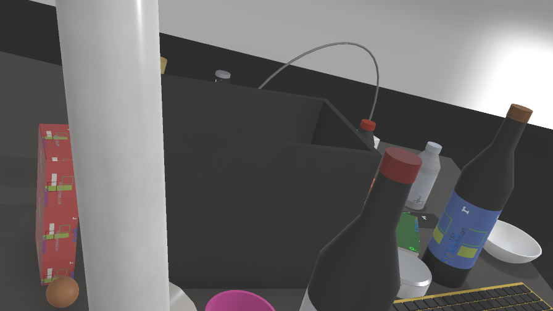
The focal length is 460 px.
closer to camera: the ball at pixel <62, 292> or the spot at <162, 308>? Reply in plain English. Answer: The spot at <162, 308> is the nearer one.
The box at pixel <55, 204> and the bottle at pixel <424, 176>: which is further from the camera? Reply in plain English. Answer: Looks like the bottle.
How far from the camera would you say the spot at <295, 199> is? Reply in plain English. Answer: The camera is 58.2 cm from the spot at <295, 199>.
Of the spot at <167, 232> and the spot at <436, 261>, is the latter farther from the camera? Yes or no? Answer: Yes
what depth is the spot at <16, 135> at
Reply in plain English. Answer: Roughly 85.2 cm.
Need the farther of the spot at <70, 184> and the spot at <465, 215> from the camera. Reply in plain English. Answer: I'd go with the spot at <465, 215>.
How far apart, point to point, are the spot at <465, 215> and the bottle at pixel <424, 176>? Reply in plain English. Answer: About 24.5 cm apart.
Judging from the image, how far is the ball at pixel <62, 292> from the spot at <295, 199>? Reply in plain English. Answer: About 28.7 cm.
